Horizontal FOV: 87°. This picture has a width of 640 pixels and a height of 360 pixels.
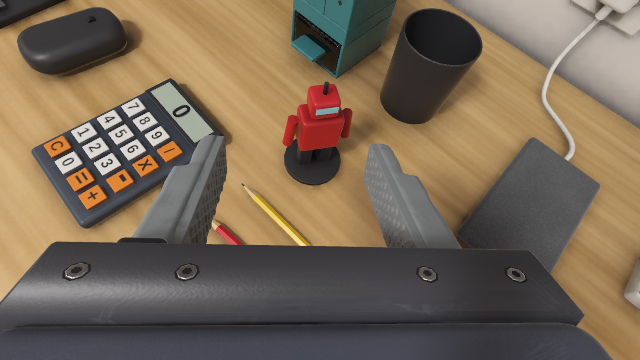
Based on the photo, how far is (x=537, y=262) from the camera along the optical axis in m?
0.080

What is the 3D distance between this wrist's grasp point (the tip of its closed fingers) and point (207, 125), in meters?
0.212

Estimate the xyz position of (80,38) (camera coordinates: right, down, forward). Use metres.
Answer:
(-0.252, -0.149, 0.358)

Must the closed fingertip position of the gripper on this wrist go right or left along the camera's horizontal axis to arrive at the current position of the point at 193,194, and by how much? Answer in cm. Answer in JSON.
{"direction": "left", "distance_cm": 3.2}

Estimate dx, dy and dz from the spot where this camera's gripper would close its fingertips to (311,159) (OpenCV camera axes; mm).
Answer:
(2, -11, 191)

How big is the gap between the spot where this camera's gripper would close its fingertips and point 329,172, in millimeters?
188

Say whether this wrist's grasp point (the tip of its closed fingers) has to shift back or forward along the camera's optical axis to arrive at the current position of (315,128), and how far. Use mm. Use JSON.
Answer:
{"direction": "forward", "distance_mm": 122}

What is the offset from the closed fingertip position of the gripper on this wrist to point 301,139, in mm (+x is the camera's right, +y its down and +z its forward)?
(-6, -25, 135)

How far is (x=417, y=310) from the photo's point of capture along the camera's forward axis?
0.065 m

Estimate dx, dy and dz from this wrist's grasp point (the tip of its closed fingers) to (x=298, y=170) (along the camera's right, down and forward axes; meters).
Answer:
(-0.011, 0.001, 0.184)

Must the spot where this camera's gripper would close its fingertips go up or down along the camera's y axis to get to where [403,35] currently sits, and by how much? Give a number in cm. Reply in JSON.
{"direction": "up", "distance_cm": 12.7}

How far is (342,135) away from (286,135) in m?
0.055

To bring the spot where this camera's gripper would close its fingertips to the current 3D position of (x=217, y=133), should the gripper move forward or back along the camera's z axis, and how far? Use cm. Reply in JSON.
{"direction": "forward", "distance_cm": 17.7}

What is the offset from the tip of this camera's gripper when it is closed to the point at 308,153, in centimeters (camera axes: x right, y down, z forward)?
(-0.1, -1.5, 16.7)

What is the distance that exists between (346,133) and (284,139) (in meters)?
0.058

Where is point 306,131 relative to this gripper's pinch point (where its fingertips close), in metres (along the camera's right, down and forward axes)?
(-0.001, -0.030, 0.123)

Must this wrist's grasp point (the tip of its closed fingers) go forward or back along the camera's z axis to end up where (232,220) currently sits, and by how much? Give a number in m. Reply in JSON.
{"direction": "forward", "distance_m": 0.157}

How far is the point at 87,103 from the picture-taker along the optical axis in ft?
1.178

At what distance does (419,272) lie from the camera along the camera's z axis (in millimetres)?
74

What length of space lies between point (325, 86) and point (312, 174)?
11.2 centimetres
